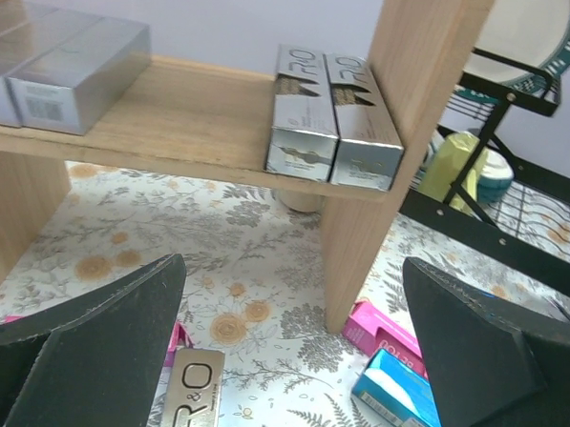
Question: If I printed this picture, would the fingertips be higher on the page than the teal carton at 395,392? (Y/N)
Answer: Y

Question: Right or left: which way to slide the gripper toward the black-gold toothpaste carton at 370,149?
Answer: Right

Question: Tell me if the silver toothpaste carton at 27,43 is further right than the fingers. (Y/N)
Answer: N

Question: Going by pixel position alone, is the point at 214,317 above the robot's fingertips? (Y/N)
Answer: N

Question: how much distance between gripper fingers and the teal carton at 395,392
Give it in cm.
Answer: 26.5 cm

